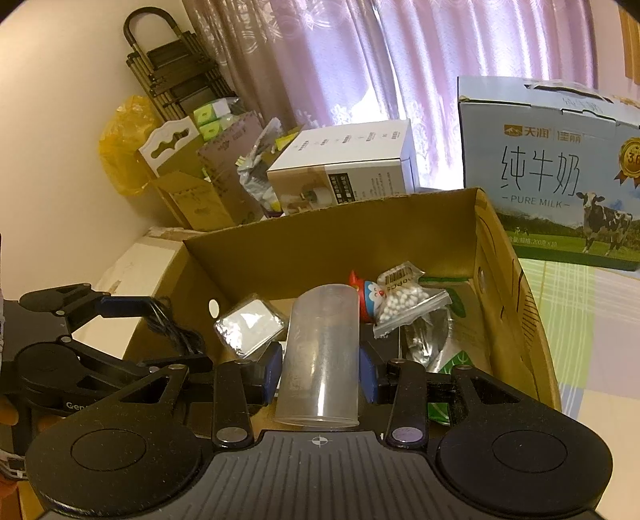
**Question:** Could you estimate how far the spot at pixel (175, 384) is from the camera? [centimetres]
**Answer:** about 7.6 centimetres

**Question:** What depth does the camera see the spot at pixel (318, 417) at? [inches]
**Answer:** about 4.2 inches

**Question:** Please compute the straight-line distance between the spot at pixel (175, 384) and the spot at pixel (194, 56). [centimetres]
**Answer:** about 187.6 centimetres

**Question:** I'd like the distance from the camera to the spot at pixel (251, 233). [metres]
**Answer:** about 0.305 metres

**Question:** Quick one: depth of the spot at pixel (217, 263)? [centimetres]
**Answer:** about 34.4 centimetres

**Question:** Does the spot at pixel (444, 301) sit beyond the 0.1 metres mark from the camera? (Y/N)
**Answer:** Y

